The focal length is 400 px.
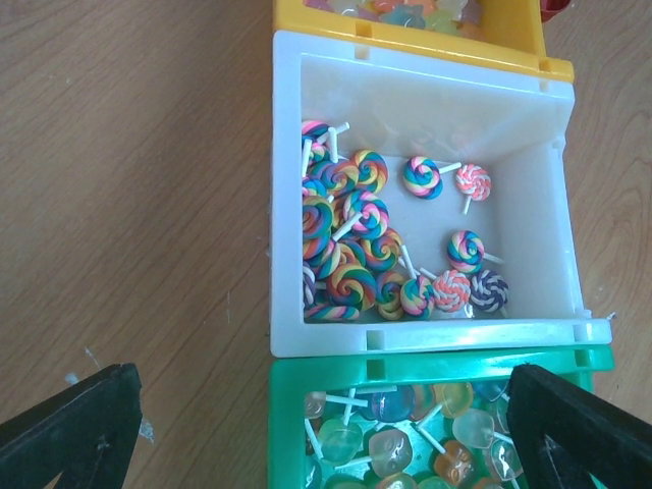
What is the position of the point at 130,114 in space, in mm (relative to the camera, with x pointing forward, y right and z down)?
(207, -100, -69)

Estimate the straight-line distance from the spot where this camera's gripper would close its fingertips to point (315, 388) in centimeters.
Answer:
3.6

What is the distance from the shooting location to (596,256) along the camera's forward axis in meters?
0.274

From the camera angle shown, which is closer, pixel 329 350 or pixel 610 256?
pixel 329 350

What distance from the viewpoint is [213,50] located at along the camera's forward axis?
0.226 m

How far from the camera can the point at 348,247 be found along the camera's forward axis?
204 millimetres

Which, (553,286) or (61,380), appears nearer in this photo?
(61,380)

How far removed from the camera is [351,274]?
0.644ft

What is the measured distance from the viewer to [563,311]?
0.667 feet

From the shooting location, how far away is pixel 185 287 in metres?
0.198

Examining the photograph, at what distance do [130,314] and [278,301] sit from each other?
0.098 m

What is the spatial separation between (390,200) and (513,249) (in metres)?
0.080

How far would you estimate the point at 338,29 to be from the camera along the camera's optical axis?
15.7 cm

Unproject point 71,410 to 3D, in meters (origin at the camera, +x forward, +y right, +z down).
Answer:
(0.070, -0.045, 0.029)

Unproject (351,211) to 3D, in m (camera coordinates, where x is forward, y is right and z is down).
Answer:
(0.209, 0.016, -0.018)

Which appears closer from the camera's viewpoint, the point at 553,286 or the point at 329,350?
the point at 329,350

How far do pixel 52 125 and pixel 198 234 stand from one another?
0.089 meters

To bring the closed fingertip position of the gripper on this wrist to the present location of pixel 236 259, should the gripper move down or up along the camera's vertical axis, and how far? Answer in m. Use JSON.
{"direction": "up", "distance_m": 0.028}

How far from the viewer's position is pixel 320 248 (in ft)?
0.626

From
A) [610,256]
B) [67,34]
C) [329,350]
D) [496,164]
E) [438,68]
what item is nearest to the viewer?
[329,350]

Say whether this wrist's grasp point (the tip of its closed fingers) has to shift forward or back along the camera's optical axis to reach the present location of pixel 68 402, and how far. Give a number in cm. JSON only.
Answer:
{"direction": "back", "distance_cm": 2.4}

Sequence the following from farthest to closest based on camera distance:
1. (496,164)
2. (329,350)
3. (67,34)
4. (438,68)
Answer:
(496,164)
(67,34)
(438,68)
(329,350)

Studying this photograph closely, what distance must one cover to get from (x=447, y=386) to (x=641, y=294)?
17.9 centimetres

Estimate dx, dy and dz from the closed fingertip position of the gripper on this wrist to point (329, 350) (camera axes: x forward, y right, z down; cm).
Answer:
(3.6, 0.2, 0.0)

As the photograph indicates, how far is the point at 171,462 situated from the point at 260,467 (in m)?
0.041

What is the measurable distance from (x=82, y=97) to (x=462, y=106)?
191 mm

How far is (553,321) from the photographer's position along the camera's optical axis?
6.28 inches
